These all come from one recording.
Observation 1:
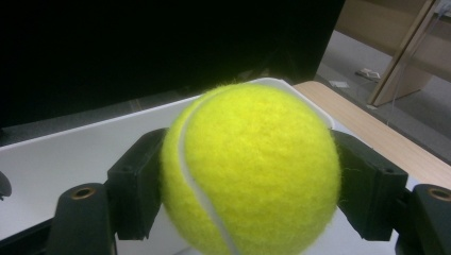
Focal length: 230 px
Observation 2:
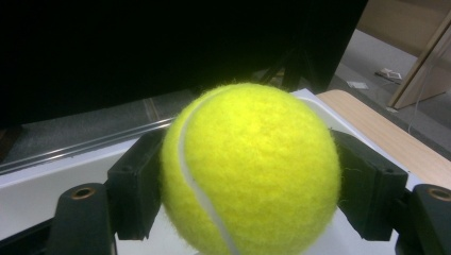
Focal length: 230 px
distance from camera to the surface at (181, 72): 1.173 m
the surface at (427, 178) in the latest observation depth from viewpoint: 0.308 m
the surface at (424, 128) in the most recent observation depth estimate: 1.372 m
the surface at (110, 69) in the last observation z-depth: 1.001 m
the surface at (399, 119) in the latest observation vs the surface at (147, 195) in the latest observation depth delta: 1.348 m
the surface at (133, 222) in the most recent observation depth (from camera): 0.061 m
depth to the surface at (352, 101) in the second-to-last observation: 1.576 m
